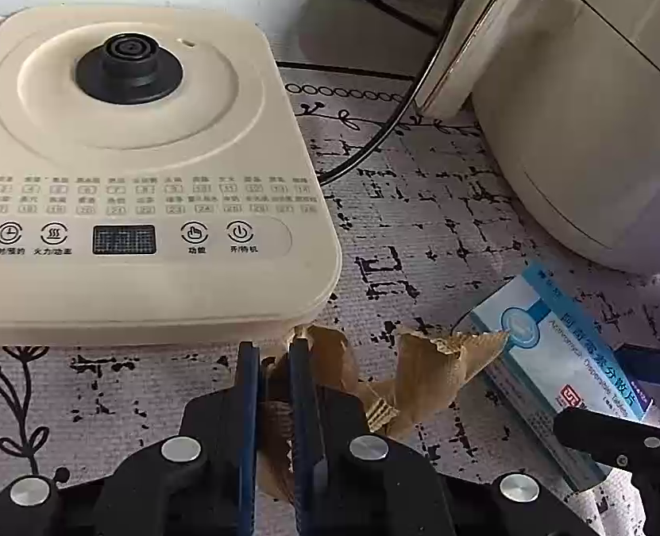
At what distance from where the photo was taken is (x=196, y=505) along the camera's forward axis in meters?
0.068

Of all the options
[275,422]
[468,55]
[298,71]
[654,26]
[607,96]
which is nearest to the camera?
[275,422]

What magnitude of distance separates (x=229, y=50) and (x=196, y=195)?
11.9cm

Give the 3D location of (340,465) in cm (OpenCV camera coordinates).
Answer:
(0.2, 3.3, 7.8)

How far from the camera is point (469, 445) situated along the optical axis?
0.199 metres

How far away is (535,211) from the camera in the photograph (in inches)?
11.45

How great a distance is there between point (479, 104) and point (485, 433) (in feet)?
0.780

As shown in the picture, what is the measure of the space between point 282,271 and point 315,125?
13.8 centimetres

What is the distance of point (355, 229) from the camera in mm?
249

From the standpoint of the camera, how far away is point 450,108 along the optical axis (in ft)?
0.964

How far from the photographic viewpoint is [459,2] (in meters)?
0.252

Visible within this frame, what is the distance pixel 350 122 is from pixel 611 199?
171 millimetres

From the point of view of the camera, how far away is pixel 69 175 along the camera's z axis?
0.175 m

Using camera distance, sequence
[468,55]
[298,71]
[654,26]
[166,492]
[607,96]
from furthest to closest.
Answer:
[298,71] → [468,55] → [607,96] → [654,26] → [166,492]

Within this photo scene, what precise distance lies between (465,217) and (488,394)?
110 millimetres

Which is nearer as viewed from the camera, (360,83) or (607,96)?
(607,96)

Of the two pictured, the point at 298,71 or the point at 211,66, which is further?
the point at 298,71

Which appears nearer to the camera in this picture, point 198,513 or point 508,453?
point 198,513

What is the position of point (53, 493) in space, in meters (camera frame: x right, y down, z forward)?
(-0.041, 0.036, 0.061)

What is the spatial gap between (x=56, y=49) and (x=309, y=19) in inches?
6.89

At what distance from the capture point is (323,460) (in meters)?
0.077

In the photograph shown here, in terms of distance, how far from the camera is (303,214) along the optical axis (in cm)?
20.4

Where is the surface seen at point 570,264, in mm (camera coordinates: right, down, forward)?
(160, 0, 296)
